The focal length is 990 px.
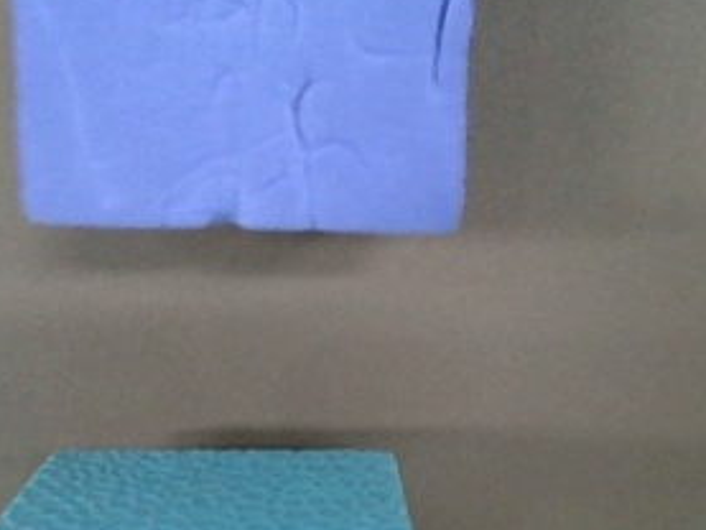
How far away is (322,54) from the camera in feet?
0.414

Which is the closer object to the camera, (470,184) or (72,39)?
(72,39)

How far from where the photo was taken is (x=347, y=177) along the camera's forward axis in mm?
129

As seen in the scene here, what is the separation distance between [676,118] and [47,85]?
113 millimetres

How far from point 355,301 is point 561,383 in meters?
0.043

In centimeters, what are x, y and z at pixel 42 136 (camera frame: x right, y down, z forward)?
(-4.1, -1.7, 12.9)

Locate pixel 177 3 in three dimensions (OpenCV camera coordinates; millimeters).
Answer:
(-22, -33, 125)

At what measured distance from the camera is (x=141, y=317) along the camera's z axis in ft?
0.634

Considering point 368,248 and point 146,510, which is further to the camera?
point 368,248

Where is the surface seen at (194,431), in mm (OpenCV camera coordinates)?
(-32, 34, 198)

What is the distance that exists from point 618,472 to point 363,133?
10.5 centimetres

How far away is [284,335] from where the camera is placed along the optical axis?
0.194 metres

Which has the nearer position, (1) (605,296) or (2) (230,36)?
(2) (230,36)

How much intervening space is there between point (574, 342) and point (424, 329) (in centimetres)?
2.9

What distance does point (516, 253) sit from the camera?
0.190 metres

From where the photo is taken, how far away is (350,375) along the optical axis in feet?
0.641

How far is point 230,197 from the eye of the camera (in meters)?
0.130

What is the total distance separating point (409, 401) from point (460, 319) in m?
0.019

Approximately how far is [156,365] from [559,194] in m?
0.084

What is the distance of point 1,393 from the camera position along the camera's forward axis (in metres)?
0.197

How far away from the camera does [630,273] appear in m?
0.190
